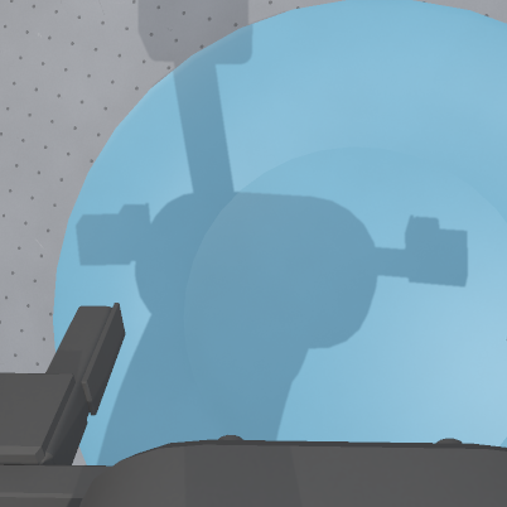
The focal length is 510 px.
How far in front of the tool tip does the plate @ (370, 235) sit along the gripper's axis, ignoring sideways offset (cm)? approx. 7.8 cm
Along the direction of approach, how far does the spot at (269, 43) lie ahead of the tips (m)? approx. 0.113 m
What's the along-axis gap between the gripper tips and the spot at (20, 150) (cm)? approx. 12.8 cm
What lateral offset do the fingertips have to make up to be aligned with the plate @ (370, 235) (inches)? 1.1 in to the right
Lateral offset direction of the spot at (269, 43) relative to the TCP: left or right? left
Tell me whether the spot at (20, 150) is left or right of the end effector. left
